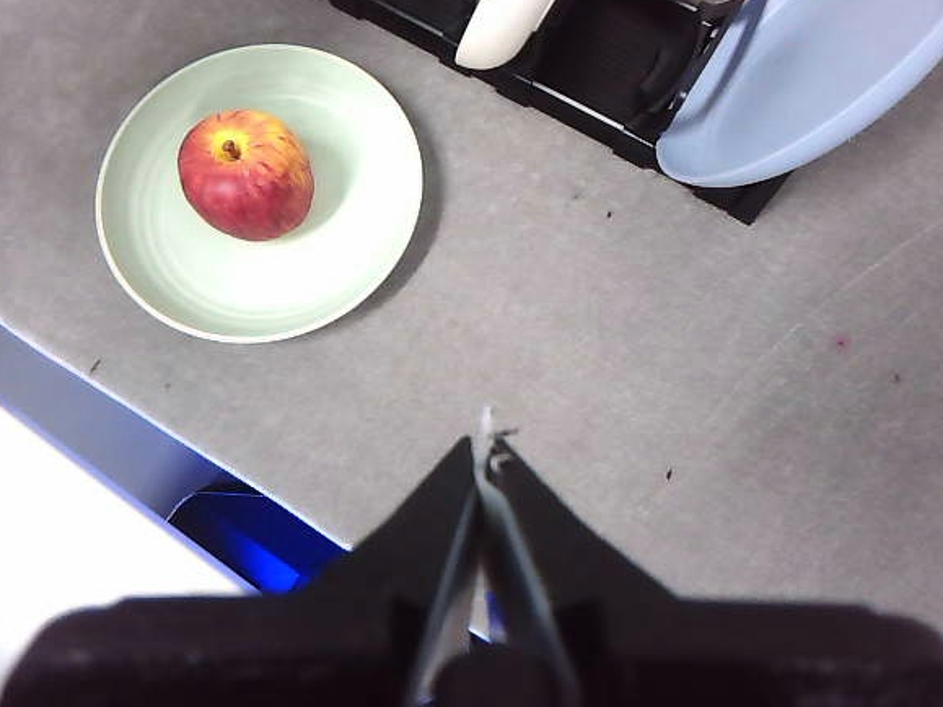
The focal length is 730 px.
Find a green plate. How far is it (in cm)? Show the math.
Location: (341, 259)
Endpoints: (96, 193), (421, 193)
Apparent size = 421 - 96 = 325 px
Physical size ≈ 19.5 cm
Depth = focal length * physical size / apparent size = 730 * 19.5 / 325 = 43.8 cm
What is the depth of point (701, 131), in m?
0.440
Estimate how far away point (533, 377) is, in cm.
44.0
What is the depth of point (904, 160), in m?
0.476
